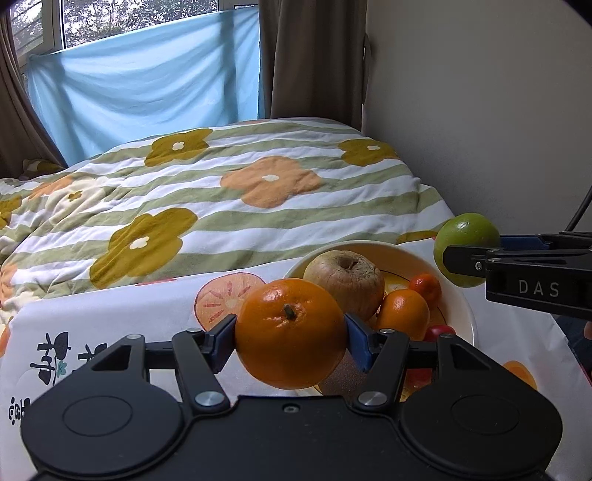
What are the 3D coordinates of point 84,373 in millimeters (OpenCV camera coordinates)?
(-62, 35, 60)

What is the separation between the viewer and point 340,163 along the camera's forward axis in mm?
867

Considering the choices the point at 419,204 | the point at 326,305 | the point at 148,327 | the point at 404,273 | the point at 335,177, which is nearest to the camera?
the point at 326,305

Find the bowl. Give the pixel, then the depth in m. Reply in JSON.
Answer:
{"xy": [468, 315], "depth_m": 0.229}

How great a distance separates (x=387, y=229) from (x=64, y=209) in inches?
39.98

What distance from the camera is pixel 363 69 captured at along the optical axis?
1089 mm

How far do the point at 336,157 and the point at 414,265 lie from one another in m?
0.71

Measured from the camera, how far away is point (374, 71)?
3.461 feet

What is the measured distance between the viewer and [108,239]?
628 millimetres

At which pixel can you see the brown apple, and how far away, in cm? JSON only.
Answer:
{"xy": [344, 283], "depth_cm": 21.5}

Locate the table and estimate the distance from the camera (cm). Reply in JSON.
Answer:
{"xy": [111, 318], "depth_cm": 25.8}

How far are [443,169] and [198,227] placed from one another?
86.4 cm

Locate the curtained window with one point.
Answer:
(148, 74)

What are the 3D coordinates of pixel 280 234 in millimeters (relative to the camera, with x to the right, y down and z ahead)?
(-23, -52, 630)

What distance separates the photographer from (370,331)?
0.11 meters

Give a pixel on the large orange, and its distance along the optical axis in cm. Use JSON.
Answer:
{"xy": [291, 333], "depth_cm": 11.7}

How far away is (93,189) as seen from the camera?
776 mm

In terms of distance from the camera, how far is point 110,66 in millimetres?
905

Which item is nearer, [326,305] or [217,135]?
[326,305]

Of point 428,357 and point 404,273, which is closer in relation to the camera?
point 428,357

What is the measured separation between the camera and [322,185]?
2.550 feet

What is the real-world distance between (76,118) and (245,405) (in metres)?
1.68

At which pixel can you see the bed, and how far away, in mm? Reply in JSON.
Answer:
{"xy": [241, 192], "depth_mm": 737}
